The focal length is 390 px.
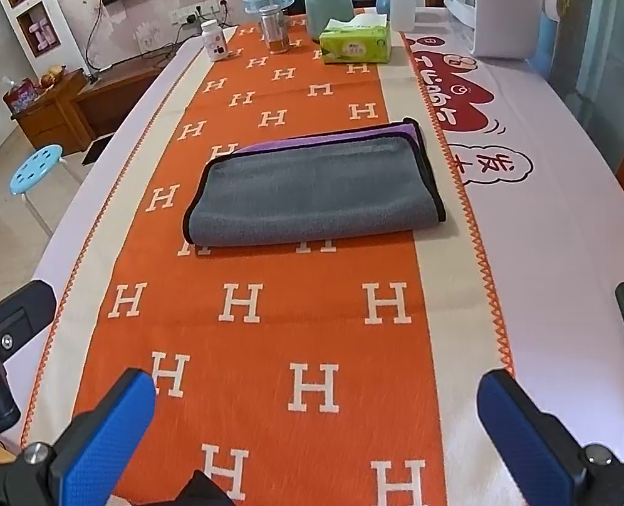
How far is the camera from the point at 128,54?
2.231 m

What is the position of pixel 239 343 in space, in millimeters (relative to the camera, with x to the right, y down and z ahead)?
(-72, 89, 365)

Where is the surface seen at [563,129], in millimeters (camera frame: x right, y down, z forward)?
(407, -203, 500)

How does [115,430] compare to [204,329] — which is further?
[204,329]

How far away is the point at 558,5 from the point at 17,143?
408.4cm

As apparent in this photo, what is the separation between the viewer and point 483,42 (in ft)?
2.064

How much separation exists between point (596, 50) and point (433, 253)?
2.281ft

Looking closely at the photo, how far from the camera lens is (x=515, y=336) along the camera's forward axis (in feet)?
1.050

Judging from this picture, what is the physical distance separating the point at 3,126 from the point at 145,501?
4.106m

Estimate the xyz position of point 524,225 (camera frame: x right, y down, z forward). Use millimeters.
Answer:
(248, -33, 398)

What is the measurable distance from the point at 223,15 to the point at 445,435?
2.535 m

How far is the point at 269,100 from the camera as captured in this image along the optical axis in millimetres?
658

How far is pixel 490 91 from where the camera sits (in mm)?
585

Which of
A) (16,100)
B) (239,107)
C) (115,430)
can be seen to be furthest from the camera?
(16,100)

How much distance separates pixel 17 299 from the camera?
0.369ft

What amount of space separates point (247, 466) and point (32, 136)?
2.922 meters

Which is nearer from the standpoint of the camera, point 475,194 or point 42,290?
point 42,290

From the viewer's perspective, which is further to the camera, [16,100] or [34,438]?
[16,100]

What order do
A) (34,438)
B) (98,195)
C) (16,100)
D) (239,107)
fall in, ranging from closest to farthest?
1. (34,438)
2. (98,195)
3. (239,107)
4. (16,100)

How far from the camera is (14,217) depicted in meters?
2.009

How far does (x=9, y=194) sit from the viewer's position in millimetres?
2234

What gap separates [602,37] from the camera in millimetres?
546

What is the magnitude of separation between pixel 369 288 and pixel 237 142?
1.132ft
